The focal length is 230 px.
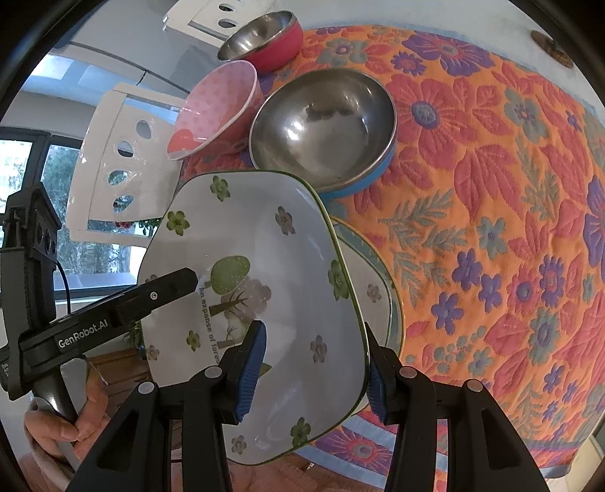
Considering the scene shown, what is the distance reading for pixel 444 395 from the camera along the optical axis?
6.4cm

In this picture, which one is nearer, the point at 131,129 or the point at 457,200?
the point at 457,200

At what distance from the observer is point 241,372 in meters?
0.078

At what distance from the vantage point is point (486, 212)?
0.149 metres

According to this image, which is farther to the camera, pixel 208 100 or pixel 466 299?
pixel 208 100

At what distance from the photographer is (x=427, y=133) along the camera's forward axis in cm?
16.7

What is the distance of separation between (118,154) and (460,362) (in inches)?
25.67

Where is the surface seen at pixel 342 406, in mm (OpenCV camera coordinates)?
(17, 64, 92)

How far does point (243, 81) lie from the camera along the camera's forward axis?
21.0 centimetres

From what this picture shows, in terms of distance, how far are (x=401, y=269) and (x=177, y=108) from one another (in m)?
0.571

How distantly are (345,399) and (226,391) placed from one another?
53mm

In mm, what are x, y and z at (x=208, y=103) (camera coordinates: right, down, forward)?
(-127, -217, 237)

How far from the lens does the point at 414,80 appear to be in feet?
0.543

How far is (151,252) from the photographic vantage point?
14.7cm

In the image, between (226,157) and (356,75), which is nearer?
(356,75)

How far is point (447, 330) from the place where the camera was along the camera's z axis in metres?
0.165

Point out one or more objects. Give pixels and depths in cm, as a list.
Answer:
- floral orange tablecloth (491, 189): 14.5 cm

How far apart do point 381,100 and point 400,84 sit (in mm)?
89
